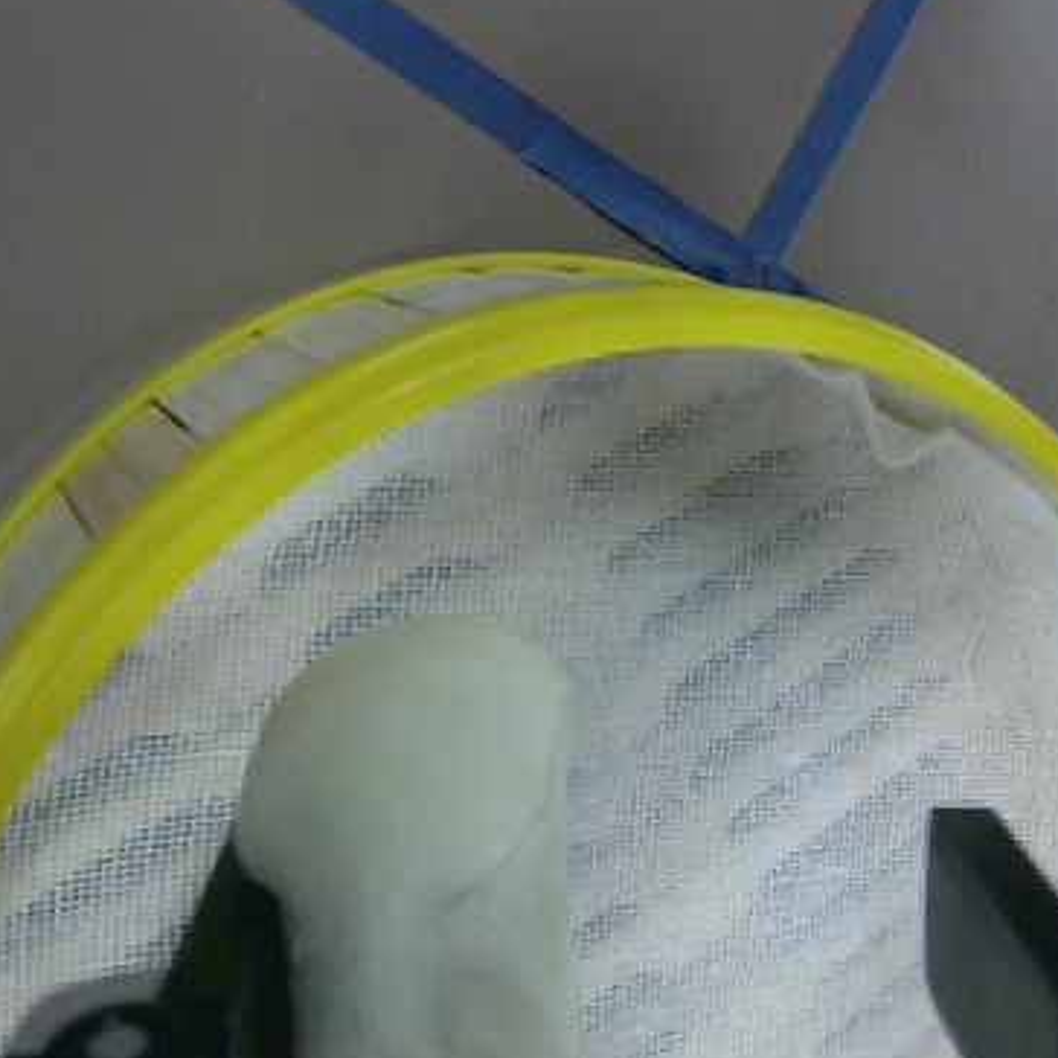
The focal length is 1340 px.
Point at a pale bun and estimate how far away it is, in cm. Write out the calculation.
Location: (425, 821)
Edge pixels: (237, 853), (568, 847)
Apparent size = sqrt((568 - 237)**2 + (853 - 847)**2) = 331 px
True size ~ 3.6 cm
Distance = focal length * true size / apparent size = 1340 * 3.6 / 331 = 14.6 cm
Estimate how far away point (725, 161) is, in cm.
25.0
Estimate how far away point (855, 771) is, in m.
0.243
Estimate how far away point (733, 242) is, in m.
0.253
